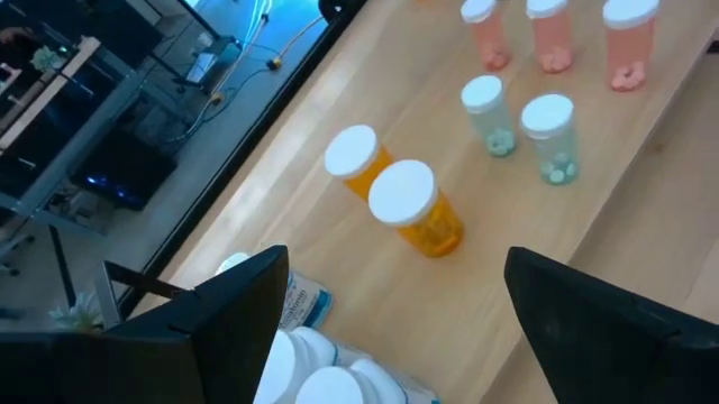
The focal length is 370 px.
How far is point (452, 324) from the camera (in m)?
0.232
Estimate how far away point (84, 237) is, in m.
2.854
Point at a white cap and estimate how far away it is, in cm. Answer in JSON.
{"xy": [402, 191], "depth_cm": 22.1}
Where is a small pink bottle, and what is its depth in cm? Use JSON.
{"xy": [483, 29], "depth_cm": 28.9}
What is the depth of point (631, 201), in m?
0.255
